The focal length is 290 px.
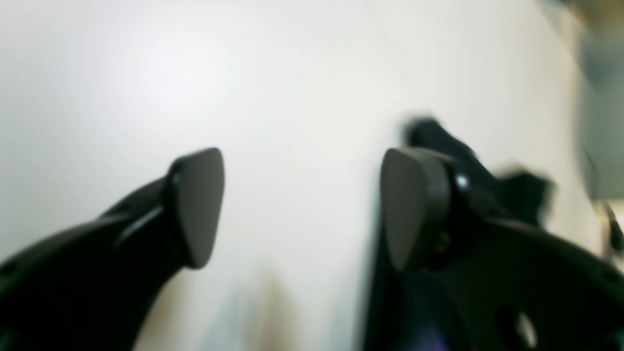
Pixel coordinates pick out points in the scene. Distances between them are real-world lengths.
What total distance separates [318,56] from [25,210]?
225 mm

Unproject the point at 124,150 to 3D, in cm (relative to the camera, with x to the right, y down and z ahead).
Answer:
(-11.2, -1.5, 17.0)

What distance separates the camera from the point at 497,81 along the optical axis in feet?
1.291

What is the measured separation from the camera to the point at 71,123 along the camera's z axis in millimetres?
160

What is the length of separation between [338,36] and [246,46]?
93 millimetres

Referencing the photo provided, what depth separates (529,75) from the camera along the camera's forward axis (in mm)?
441

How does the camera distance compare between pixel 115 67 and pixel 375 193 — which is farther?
pixel 375 193

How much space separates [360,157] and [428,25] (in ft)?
0.650

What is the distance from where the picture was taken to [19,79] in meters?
0.152

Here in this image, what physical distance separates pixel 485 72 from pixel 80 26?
0.424 metres

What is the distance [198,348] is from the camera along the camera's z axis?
16.9 cm

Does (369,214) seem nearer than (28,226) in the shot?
No

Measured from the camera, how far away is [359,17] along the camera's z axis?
28.6 cm

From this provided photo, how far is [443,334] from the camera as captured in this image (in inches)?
10.02

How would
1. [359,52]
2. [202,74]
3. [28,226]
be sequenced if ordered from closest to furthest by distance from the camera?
[28,226] → [202,74] → [359,52]

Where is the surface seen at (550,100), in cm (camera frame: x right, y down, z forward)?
(38.0, -11.9, 46.5)

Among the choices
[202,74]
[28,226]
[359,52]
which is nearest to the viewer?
[28,226]

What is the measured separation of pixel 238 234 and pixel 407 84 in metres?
0.228

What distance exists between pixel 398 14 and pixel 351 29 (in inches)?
2.93

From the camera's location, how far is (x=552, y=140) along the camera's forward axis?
44.8 cm

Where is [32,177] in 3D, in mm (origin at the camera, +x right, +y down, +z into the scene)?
(-147, 1, 147)

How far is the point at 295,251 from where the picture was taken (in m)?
0.212

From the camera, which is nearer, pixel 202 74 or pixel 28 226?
pixel 28 226
